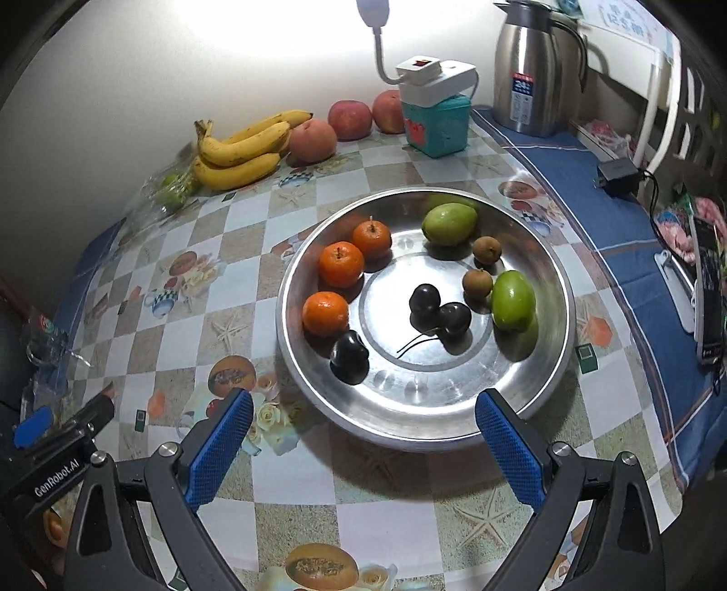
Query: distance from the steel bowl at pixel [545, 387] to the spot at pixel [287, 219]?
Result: 0.315 m
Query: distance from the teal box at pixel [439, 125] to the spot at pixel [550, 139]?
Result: 0.262 m
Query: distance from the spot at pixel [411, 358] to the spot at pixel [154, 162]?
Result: 0.660 m
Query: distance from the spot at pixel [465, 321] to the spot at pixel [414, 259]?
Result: 0.086 m
